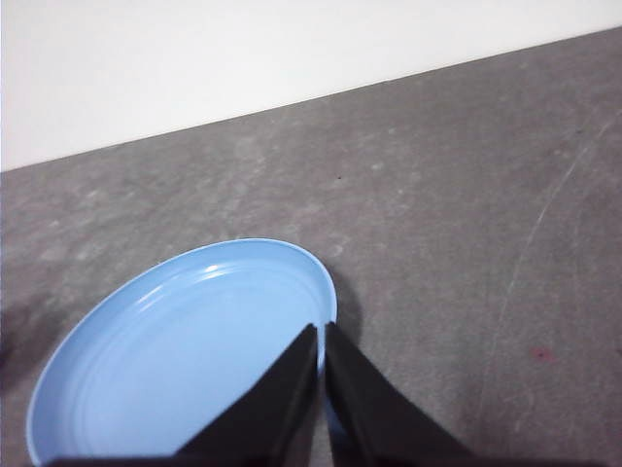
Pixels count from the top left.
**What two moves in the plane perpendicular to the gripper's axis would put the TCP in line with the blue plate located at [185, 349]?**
9.4 centimeters left; 11.6 centimeters down.

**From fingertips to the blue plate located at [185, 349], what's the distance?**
Roughly 21.4 centimeters.

